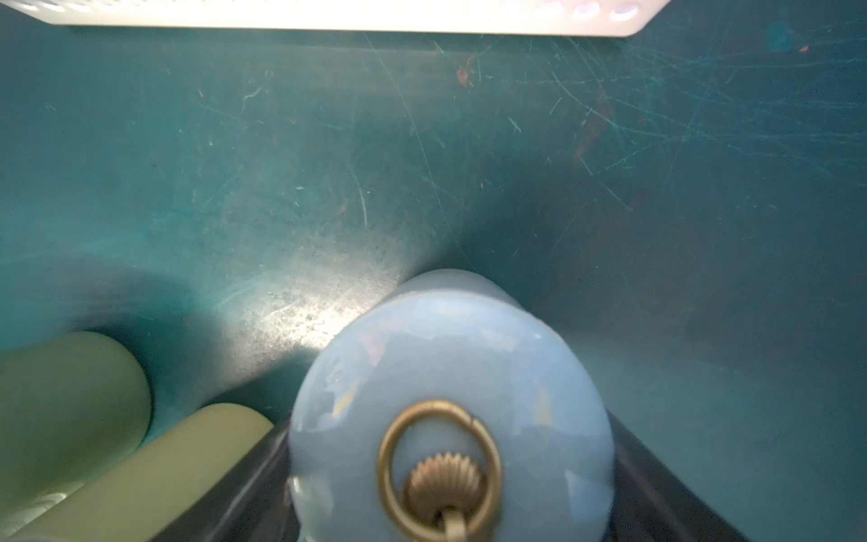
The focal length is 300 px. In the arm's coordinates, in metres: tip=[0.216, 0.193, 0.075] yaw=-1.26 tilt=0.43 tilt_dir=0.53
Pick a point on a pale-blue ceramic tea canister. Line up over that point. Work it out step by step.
Pale-blue ceramic tea canister: pixel (446, 366)
Where the gripper would land: (434, 433)
Error right in the picture ≈ 0.005 m
Error up in the picture ≈ 0.029 m
Picture right, in the arm's axes = (cos(yaw), sin(yaw)) = (cos(-1.26), sin(-1.26)) = (0.306, -0.952)
Picture up, in the arm's axes = (-sin(yaw), cos(yaw)) = (0.952, 0.306)
Move = error right · picture right + error up · picture up = 0.005 · (0.306, -0.952) + 0.029 · (0.952, 0.306) = (0.029, 0.004) m
Target = tip + move = (0.216, 0.193) + (0.029, 0.004) = (0.245, 0.197) m
Length of the move = √(0.029² + 0.004²) = 0.029 m
Lined up already (within 0.02 m)? 0.029 ≥ 0.02, so no
